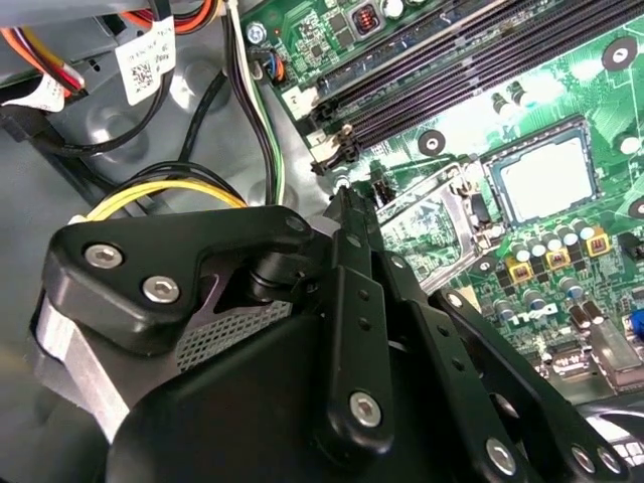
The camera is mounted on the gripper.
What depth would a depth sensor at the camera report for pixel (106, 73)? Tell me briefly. That's 172 mm.
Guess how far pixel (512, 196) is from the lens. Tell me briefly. I'd estimate 180 mm.
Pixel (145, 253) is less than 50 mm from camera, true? no
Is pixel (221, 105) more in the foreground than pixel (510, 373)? no
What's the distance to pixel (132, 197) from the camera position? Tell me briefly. That's 133 mm.
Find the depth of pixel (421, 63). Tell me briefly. 153 mm.
